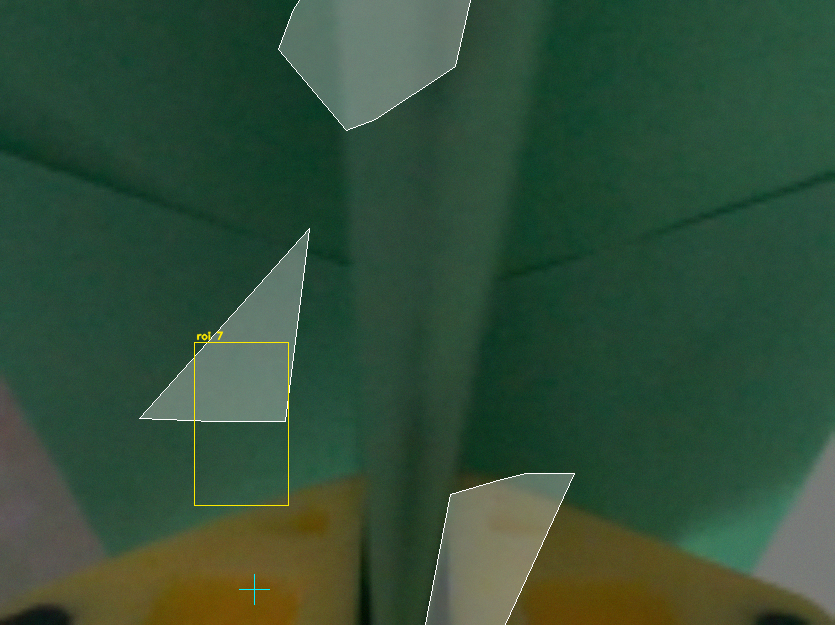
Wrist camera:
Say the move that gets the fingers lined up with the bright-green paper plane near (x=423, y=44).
right 0.0 in, up 1.7 in
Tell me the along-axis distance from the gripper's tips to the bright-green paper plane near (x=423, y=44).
~0.4 in
